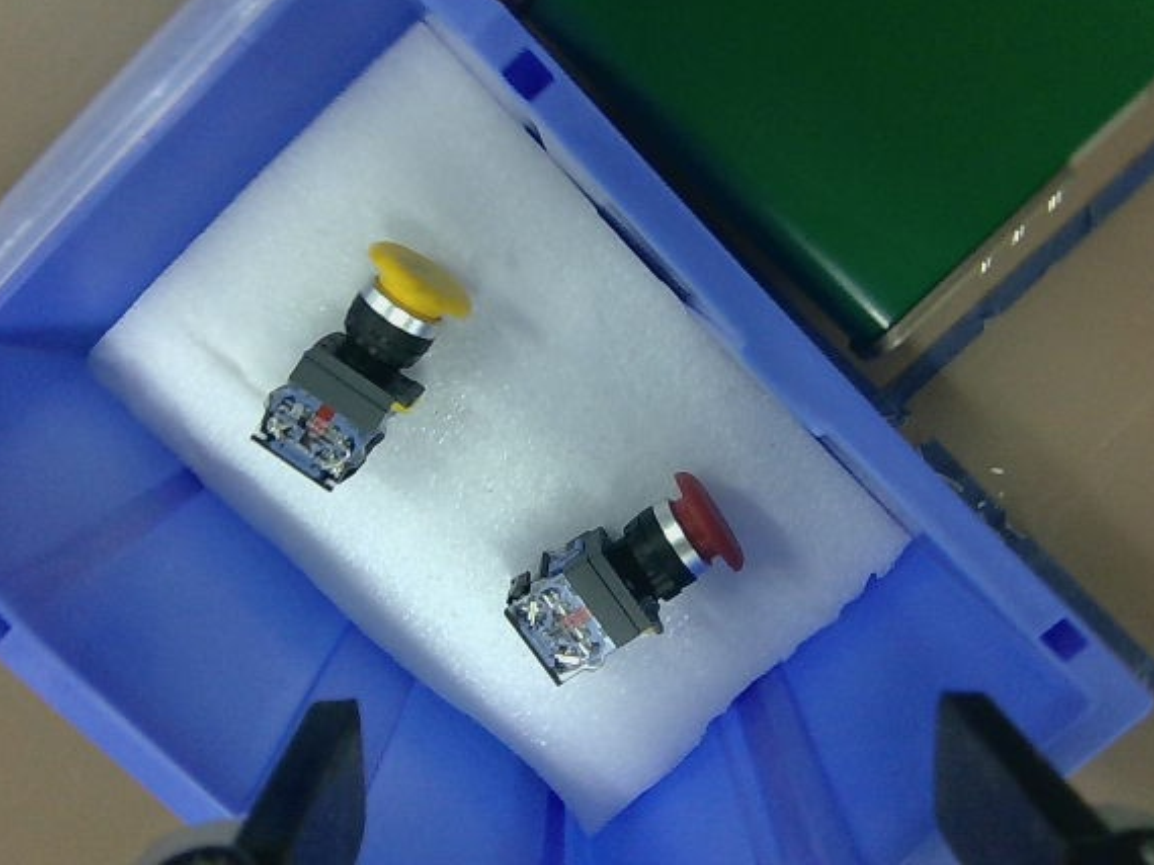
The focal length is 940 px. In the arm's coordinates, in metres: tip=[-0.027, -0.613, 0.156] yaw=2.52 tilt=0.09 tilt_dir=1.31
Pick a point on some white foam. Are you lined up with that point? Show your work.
White foam: pixel (578, 389)
Going straight down, the gripper lands at: (591, 470)
Error right in the image ~ -0.005 m
Error up in the image ~ 0.027 m
Image right, in the arm's axes = (cos(yaw), sin(yaw)) = (cos(2.52), sin(2.52)) = (-0.813, 0.582)
Image up, in the arm's axes = (-sin(yaw), cos(yaw)) = (-0.582, -0.813)
Move = error right * image right + error up * image up = -0.005 * (-0.813, 0.582) + 0.027 * (-0.582, -0.813) = (-0.012, -0.025) m
Goal = tip + move = (-0.027, -0.613) + (-0.012, -0.025) = (-0.039, -0.638) m
Length of the move = sqrt((-0.012)**2 + (-0.025)**2) = 0.028 m
Lined up (within 0.02 m)? 0.028 >= 0.02, so no
